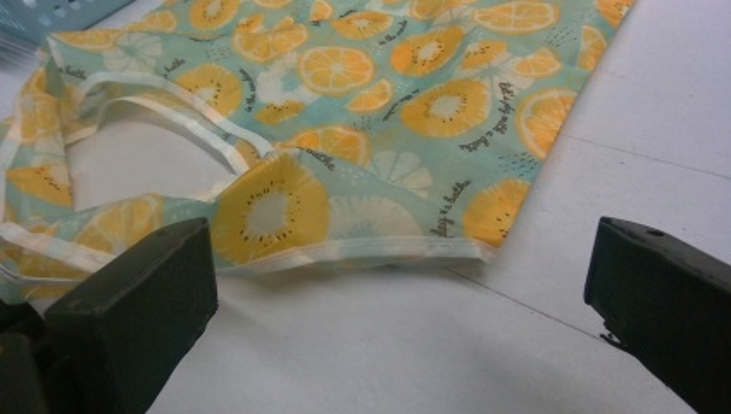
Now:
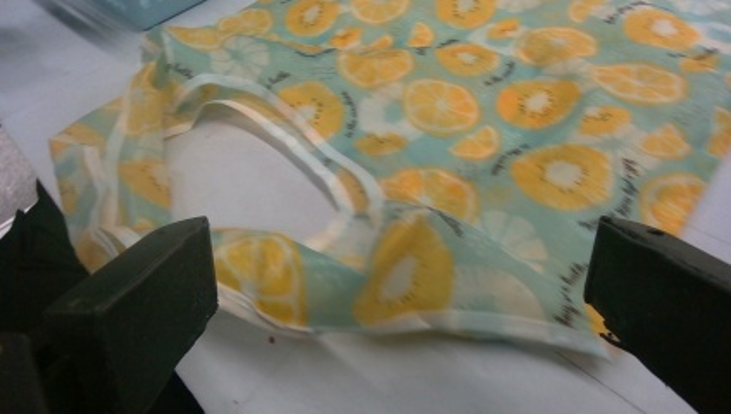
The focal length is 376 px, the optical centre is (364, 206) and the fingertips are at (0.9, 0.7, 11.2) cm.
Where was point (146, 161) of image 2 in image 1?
[44, 165]
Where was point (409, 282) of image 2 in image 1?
[284, 219]
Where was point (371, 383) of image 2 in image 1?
[269, 330]
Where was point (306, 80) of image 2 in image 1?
[201, 63]
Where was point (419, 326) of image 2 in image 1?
[302, 262]
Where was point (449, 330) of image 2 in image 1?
[333, 262]
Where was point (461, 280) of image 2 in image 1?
[337, 210]
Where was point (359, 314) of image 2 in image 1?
[228, 252]
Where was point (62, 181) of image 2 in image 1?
out of view
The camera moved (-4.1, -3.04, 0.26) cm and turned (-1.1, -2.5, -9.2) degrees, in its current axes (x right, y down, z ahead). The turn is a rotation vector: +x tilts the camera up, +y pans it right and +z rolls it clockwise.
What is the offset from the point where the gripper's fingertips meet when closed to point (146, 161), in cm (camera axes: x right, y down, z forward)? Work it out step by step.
Same point in image 1: (44, 165)
Lens distortion: small
With the camera's turn undone = (44, 165) rotated by (1.1, 2.5, 9.2) degrees = (81, 111)
Disparity in x = 81 − 146 = -65 px
Pixels from centre = 81 − 364 = -283 px
Depth = (focal length × move right − pixels from centre × move ahead) / disparity = (376 × (-4.1) − (-283) × 0.26) / (-65) = (-1541.6 − (-73.58)) / (-65) = -1468.02 / (-65) = 22.6 cm
Right of the camera = (x − centre x) × depth / focal length = (146 − 364) × 22.6 / 376 = -13.1 cm
Down from the camera = (y − centre y) × depth / focal length = (161 − 206) × 22.6 / 376 = -2.7 cm
Offset = (right, down, depth) − fingertips = (-13.1, -2.7, 22.6) − (0.9, 0.7, 11.2) = (-14.0, -3.4, 11.4) cm
Between the fingers? no
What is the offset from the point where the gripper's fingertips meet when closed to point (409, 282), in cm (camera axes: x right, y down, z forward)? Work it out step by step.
Same point in image 1: (284, 219)
Lens distortion: small
With the camera's turn undone = (284, 219) rotated by (1.1, 2.5, 9.2) degrees = (300, 200)
Disparity in x = 300 − 409 = -109 px
Pixels from centre = 300 − 364 = -64 px
Depth = (focal length × move right − pixels from centre × move ahead) / disparity = (376 × (-4.1) − (-64) × 0.26) / (-109) = (-1541.6 − (-16.64)) / (-109) = -1524.96 / (-109) = 14.0 cm
Right of the camera = (x − centre x) × depth / focal length = (409 − 364) × 14.0 / 376 = 1.7 cm
Down from the camera = (y − centre y) × depth / focal length = (282 − 206) × 14.0 / 376 = 2.8 cm
Offset = (right, down, depth) − fingertips = (1.7, 2.8, 14.0) − (0.9, 0.7, 11.2) = (0.8, 2.1, 2.8) cm
Between the fingers? no
